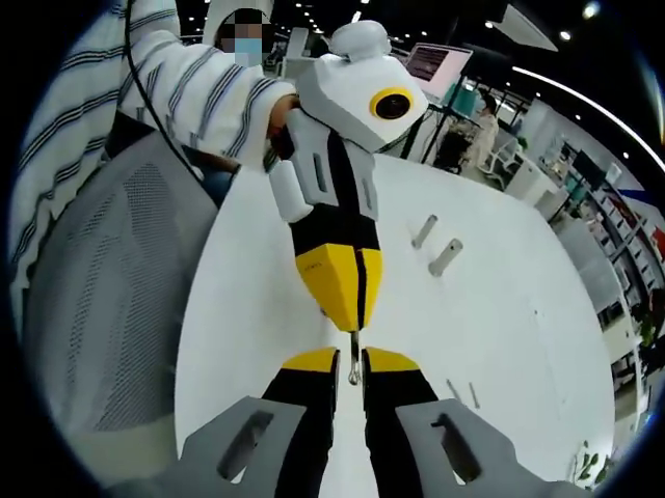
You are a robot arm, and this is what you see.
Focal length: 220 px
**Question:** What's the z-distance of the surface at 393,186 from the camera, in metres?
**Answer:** 0.448

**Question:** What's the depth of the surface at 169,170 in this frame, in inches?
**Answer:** 8.1

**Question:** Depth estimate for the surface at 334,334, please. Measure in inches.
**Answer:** 8.8

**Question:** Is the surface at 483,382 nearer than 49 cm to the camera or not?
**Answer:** Yes.

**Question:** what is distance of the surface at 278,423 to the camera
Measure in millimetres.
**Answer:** 45

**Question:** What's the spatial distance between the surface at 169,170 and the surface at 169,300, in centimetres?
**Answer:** 16.6

